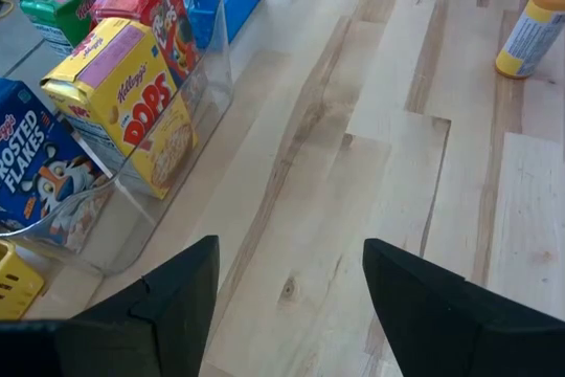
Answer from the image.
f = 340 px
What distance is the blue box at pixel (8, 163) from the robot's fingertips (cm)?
20

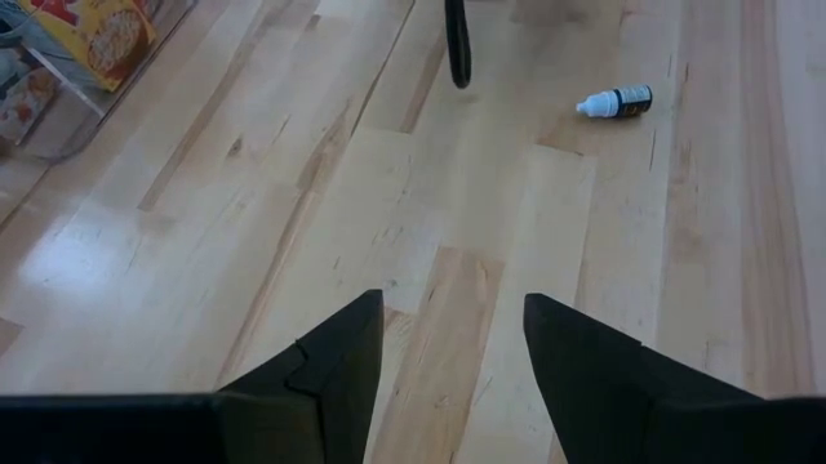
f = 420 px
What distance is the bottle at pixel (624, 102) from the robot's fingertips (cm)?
25

